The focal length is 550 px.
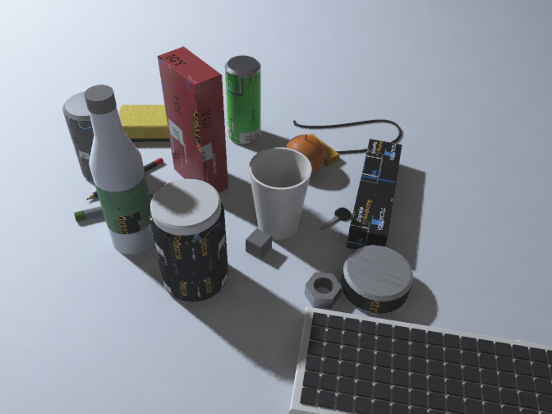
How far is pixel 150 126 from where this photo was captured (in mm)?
859

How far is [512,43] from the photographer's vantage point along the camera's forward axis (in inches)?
44.36

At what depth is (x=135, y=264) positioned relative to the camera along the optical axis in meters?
0.708

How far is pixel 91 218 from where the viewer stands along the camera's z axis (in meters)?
0.756

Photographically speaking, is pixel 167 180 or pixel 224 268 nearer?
pixel 224 268

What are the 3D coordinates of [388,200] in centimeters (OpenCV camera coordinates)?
(15.3, -0.9, 74.5)

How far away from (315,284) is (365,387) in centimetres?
14.5

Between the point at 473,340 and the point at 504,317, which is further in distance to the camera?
the point at 504,317

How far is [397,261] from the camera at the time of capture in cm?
67.6

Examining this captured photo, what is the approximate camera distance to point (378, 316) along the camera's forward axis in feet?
2.167

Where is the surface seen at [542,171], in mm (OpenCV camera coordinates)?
(416, -56, 852)

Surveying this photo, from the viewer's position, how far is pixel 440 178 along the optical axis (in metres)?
0.835

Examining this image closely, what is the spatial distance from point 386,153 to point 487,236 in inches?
7.29

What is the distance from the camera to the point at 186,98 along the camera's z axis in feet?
2.259

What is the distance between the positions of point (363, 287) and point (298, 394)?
0.148 m

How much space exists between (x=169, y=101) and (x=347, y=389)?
0.428m

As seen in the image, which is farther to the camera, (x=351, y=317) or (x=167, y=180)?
(x=167, y=180)
